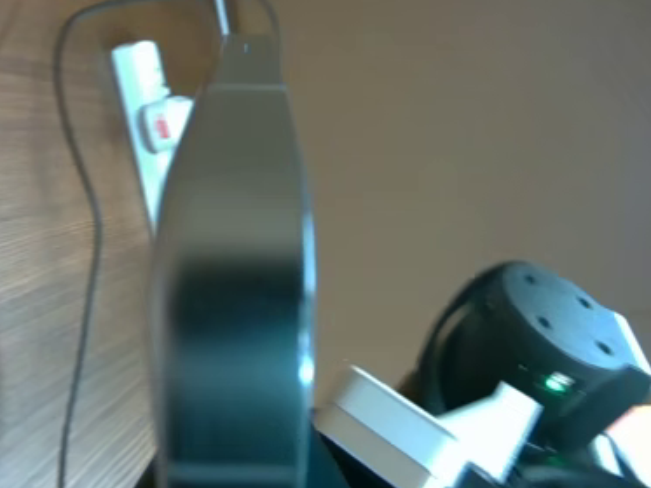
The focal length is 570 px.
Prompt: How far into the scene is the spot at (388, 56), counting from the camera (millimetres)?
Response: 842 millimetres

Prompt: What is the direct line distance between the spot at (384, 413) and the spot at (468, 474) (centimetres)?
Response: 2.8 centimetres

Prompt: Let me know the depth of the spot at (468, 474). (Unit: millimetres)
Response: 165 millimetres

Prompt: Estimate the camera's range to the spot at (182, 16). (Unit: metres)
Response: 0.666 metres

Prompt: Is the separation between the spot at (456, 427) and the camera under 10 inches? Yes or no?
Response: yes

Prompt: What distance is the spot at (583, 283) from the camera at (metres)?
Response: 0.880 metres

